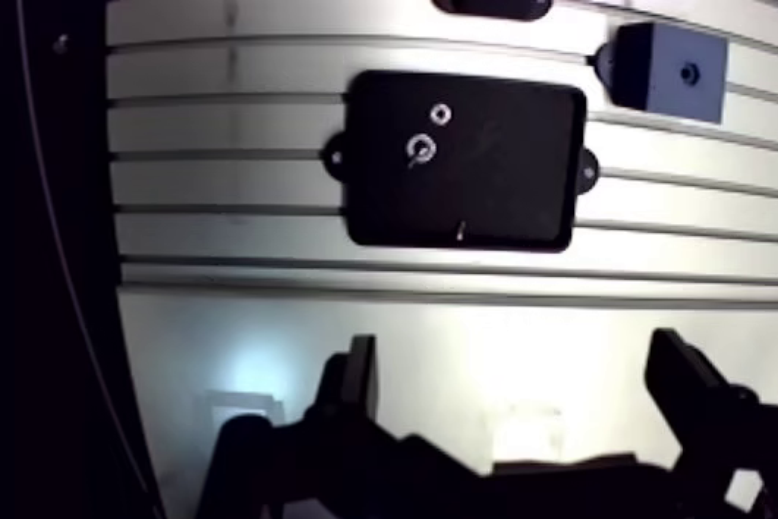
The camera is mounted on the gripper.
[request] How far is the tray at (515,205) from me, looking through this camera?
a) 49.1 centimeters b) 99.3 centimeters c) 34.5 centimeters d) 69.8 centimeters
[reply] a
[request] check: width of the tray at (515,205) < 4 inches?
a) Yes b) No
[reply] b
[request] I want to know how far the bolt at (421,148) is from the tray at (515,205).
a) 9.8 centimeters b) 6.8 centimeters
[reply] a
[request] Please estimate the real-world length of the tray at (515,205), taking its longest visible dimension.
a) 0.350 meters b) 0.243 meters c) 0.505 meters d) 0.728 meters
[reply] b
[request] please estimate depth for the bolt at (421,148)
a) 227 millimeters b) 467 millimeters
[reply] b
